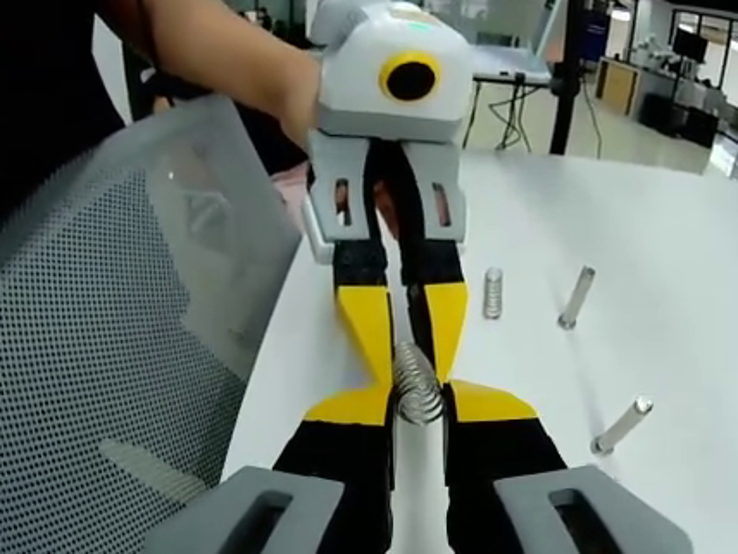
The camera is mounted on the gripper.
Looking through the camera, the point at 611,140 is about 115.3 inches away.
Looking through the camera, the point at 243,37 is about 8.8 inches away.
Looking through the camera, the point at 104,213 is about 7.6 inches away.
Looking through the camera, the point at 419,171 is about 7.1 inches away.
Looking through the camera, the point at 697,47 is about 93.6 inches away.
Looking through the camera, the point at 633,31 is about 142.1 inches away.
